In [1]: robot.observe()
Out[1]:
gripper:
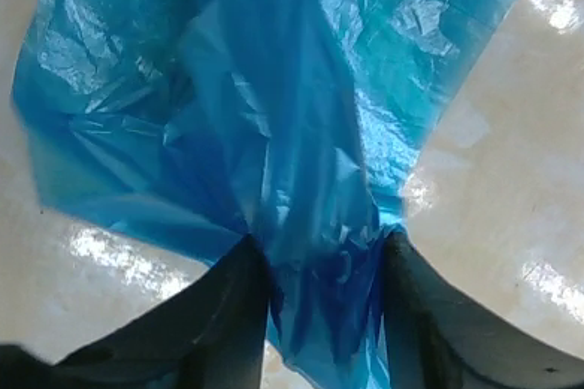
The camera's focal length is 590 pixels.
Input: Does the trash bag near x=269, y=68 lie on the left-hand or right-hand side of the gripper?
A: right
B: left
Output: B
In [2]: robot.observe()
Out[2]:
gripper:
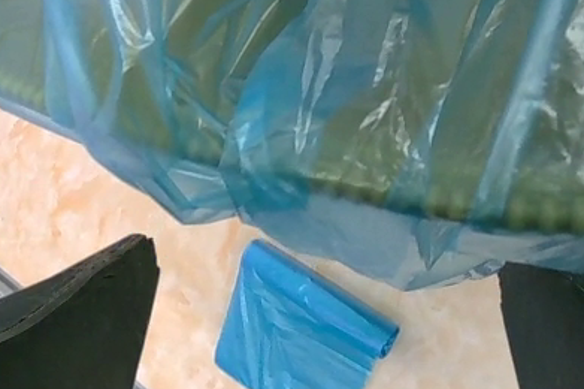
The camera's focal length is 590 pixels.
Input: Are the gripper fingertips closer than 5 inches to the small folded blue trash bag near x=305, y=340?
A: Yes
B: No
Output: B
